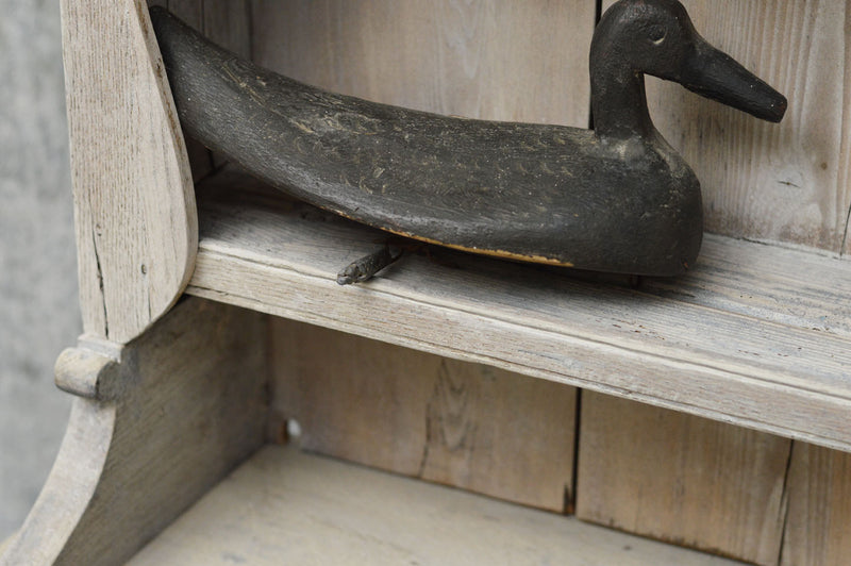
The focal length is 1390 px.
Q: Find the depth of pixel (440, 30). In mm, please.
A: 743 mm.
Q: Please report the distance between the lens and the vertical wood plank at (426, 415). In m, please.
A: 0.847 m.
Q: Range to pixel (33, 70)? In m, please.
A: 0.897 m.
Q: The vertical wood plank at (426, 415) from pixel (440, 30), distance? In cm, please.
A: 23.9 cm.
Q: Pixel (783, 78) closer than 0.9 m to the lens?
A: Yep.
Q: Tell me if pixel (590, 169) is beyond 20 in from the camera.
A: Yep.
